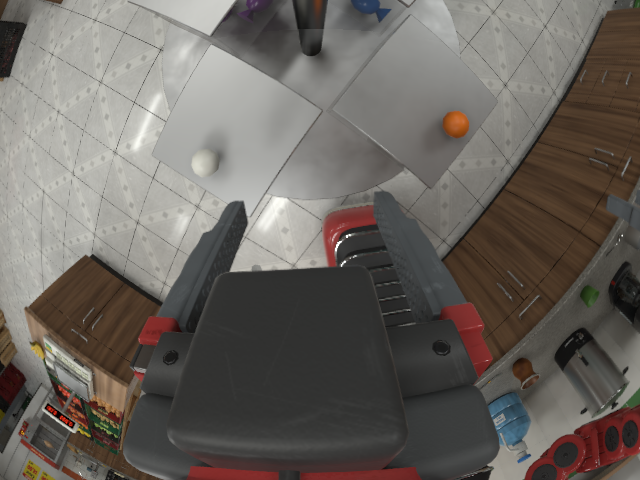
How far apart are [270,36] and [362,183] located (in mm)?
214

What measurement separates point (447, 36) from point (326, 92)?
6.97 inches

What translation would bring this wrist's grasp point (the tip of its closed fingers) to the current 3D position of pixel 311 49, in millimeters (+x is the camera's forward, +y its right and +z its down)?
(60, -2, -174)

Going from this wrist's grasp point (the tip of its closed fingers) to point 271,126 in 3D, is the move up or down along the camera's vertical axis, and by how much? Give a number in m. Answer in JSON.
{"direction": "up", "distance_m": 0.069}

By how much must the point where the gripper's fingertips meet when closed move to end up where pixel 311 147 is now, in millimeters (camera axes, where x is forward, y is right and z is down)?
(138, -3, -89)

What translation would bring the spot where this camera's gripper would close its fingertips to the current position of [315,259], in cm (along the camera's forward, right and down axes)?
(145.0, -2.0, 13.8)

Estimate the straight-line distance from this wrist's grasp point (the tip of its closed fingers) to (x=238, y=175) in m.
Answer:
0.085

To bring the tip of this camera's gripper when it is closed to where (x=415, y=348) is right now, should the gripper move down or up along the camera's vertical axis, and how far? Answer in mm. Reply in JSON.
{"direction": "down", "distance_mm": 46}

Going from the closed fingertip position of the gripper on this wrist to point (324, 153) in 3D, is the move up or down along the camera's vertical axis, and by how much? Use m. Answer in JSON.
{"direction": "up", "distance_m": 0.083}

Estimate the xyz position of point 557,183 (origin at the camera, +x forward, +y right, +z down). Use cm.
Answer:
(96.9, 121.0, -28.8)

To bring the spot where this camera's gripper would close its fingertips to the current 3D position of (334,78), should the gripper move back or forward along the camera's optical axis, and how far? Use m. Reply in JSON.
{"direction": "forward", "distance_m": 0.102}

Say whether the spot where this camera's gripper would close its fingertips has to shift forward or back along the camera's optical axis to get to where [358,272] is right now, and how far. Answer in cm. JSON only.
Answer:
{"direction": "back", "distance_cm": 11.8}

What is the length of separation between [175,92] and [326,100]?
189mm

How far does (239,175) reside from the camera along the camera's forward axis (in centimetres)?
21.4

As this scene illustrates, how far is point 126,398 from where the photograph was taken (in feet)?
3.761

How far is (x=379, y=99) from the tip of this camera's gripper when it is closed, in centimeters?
10.8

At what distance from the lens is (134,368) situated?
0.201 feet

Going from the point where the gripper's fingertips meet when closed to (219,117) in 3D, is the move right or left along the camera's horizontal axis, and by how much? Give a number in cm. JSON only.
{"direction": "left", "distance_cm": 7.5}

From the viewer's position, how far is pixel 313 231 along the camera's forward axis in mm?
1536

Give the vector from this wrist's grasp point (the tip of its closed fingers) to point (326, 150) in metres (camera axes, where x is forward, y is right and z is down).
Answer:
(0.141, 0.014, -0.086)
